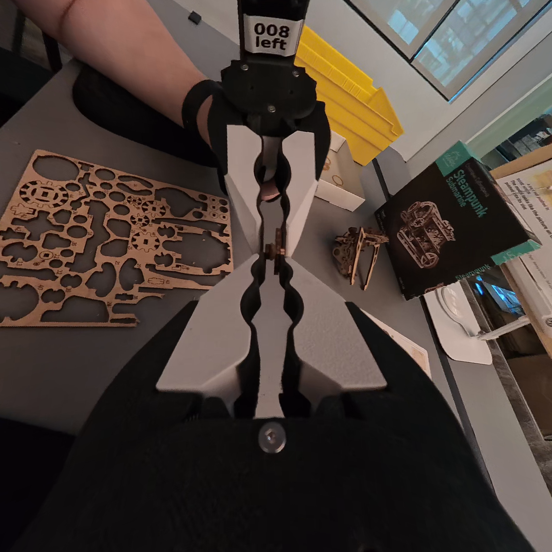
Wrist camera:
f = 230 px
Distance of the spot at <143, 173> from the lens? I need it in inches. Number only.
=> 10.1
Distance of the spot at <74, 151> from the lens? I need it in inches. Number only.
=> 9.1
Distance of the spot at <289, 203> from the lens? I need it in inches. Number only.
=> 6.3
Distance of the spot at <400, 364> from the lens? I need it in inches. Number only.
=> 2.8
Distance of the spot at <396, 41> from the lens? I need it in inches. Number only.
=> 87.2
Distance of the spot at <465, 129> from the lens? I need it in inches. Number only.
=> 102.8
